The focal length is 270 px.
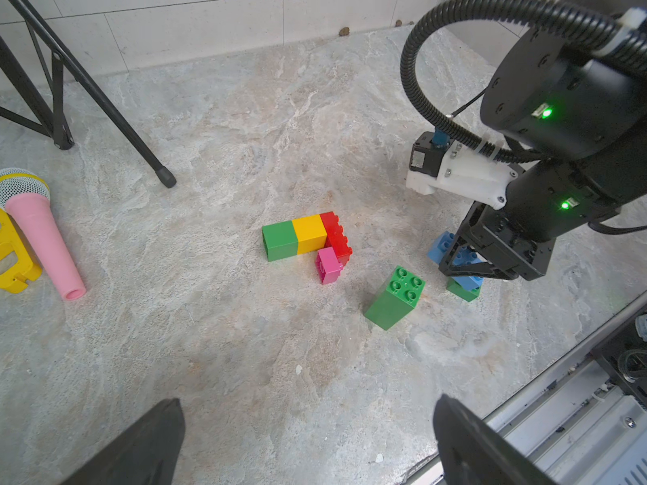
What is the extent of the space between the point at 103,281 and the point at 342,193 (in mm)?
319

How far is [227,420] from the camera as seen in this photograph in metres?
0.247

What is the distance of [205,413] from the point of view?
24.8 centimetres

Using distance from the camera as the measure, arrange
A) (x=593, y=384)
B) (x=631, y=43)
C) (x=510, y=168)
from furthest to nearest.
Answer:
(x=593, y=384) → (x=510, y=168) → (x=631, y=43)

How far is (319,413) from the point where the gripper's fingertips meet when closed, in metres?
0.199

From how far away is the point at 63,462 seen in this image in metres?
0.214

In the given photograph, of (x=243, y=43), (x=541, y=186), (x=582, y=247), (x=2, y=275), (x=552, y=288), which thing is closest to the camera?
(x=541, y=186)

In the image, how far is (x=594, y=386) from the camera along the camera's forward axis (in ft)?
1.038

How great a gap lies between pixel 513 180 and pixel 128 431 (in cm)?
30.2

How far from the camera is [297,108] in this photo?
491 mm

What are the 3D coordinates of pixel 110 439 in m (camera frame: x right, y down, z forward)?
(-0.193, 0.167, 0.227)

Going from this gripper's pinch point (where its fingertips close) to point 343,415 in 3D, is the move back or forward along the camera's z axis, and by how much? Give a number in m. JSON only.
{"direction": "forward", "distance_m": 0.171}

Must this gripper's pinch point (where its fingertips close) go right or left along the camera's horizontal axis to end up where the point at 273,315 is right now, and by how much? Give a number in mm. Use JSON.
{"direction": "left", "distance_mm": 53}

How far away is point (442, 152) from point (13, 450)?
1.503ft

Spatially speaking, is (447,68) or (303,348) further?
(447,68)

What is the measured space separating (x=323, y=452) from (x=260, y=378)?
0.087 metres

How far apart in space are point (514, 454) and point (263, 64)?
630 mm

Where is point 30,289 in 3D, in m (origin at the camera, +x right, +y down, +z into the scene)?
(-0.326, 0.049, 0.281)

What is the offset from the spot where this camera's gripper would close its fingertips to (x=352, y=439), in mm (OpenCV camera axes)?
(32, 123, 163)

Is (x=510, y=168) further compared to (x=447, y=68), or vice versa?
(x=447, y=68)

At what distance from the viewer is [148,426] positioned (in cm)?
7.2

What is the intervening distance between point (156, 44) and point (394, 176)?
496mm

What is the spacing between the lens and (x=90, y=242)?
1.040ft

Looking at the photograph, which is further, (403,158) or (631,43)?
(403,158)

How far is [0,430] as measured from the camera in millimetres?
218

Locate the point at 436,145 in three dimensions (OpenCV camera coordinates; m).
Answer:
(0.107, -0.086, 0.269)

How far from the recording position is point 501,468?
61 millimetres
